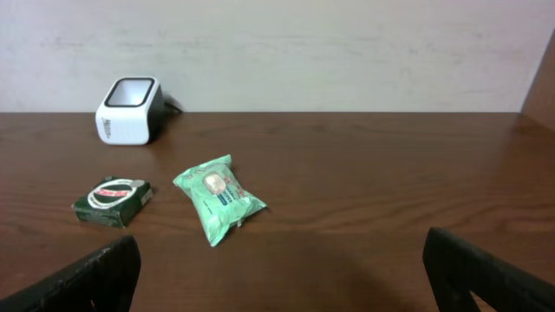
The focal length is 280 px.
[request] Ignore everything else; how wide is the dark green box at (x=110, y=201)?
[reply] 7.3 cm.
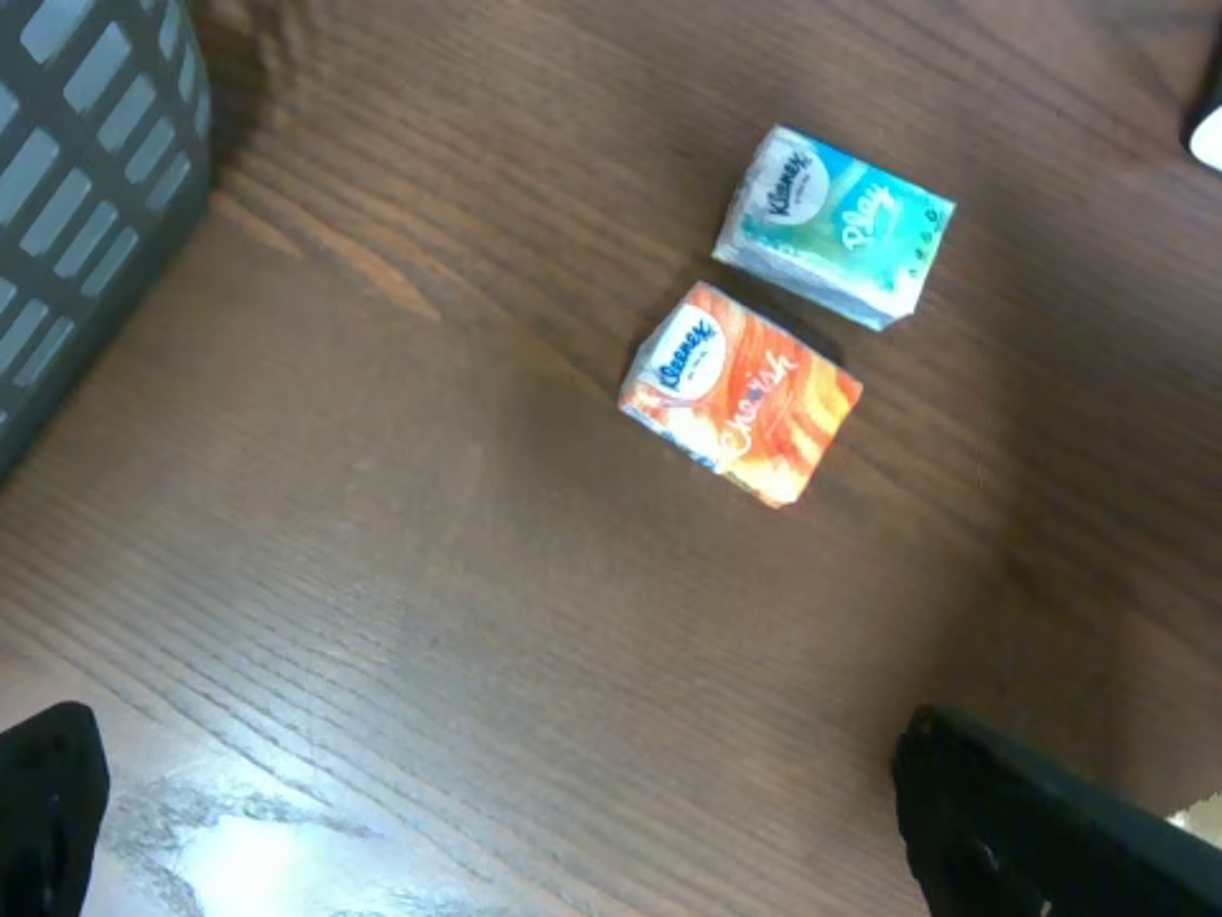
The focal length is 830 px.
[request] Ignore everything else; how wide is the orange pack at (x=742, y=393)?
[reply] 7.5 cm.
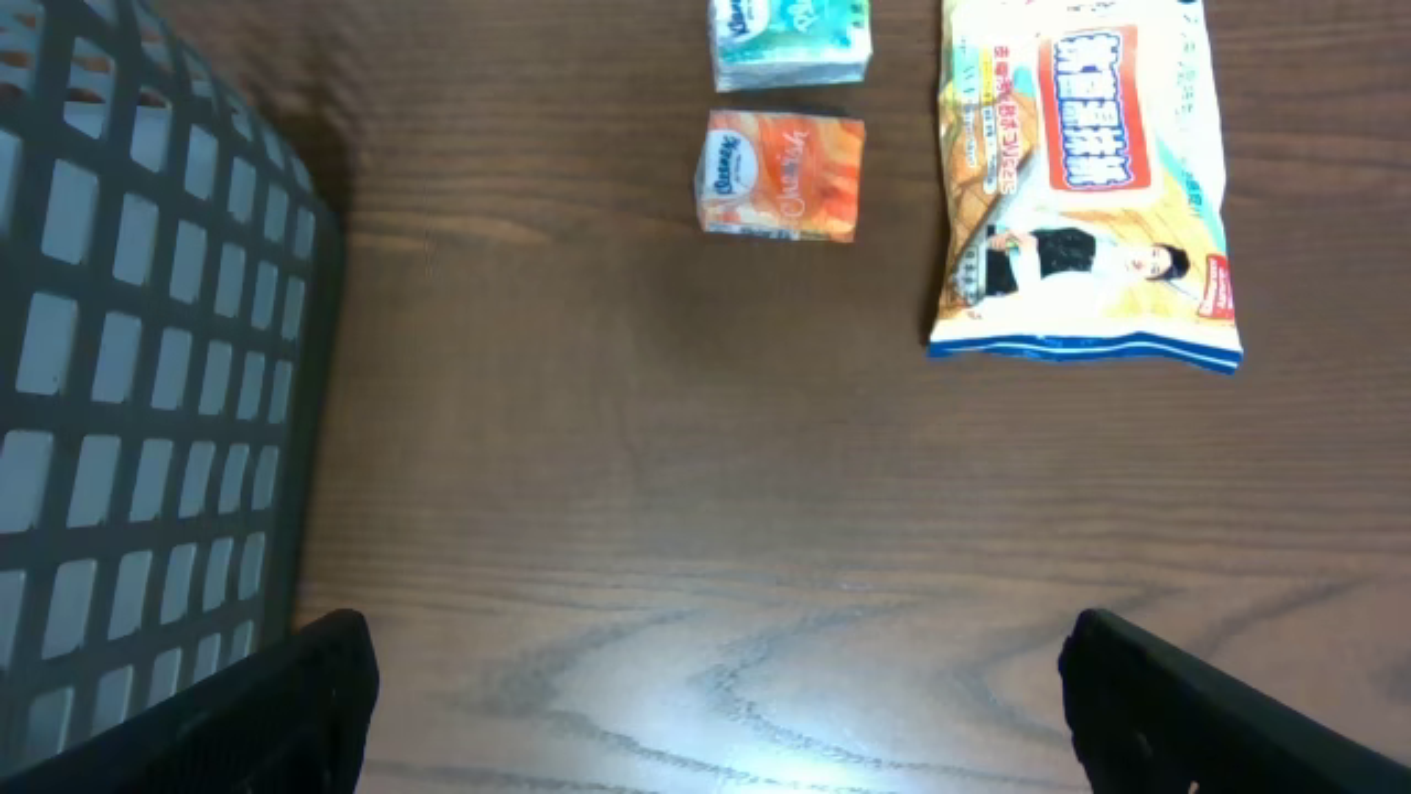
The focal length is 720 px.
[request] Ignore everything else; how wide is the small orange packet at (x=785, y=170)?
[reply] 7.3 cm.
